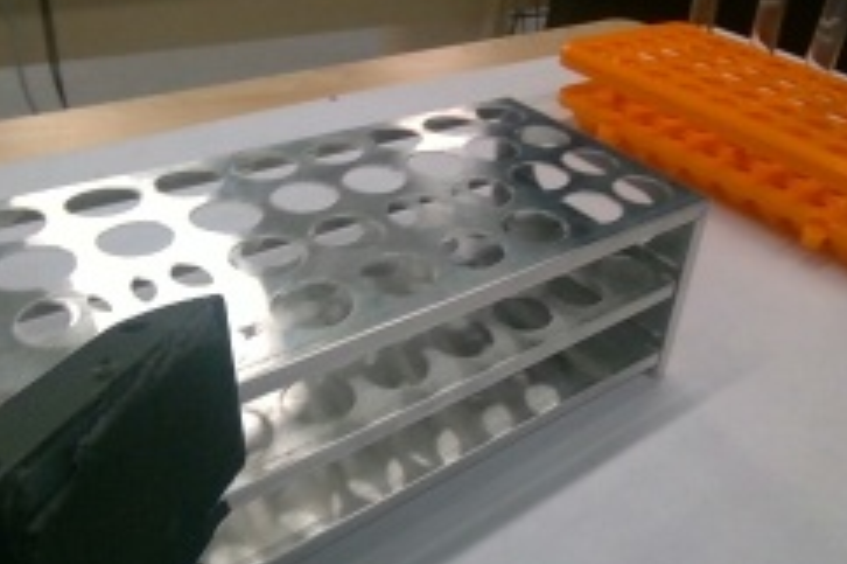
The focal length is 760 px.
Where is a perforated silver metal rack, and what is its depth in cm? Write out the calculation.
Position in the image: (442, 253)
Opposite edges: (206, 161), (287, 556)
Apparent span = √((287 − 206)² + (556 − 161)²) = 403 px
Real span ≈ 11.6 cm
Distance = focal length × real span ÷ apparent span = 760 × 11.6 ÷ 403 = 21.9 cm
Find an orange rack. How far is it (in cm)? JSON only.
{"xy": [845, 162], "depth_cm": 35.1}
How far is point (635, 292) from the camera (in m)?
0.248
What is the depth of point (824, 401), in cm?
28.7
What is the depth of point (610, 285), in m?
0.249
